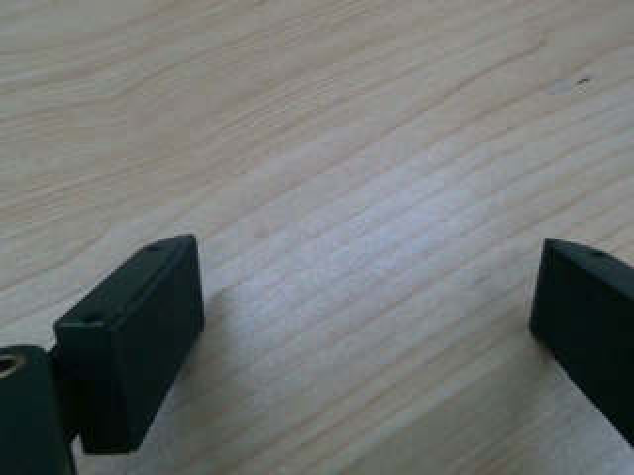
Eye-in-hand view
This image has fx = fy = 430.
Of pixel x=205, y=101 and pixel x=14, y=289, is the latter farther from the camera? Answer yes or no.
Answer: No.
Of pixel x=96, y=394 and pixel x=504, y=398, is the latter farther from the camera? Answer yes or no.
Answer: Yes.
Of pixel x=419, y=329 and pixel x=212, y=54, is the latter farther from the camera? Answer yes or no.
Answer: Yes.
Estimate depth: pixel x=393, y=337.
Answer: Around 10.1 cm.
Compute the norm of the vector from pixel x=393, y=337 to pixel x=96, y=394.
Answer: Around 6.3 cm.
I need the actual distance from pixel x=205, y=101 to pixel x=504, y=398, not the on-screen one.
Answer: Around 11.9 cm.
